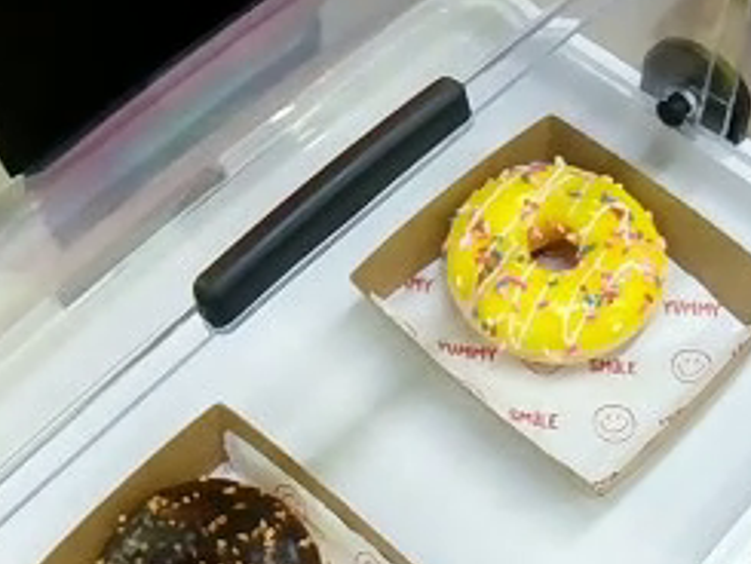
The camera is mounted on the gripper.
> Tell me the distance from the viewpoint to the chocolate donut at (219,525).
409 mm
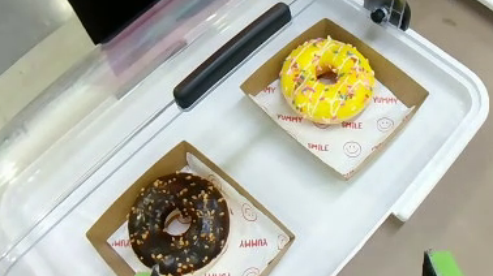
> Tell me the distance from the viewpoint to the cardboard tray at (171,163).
434 mm
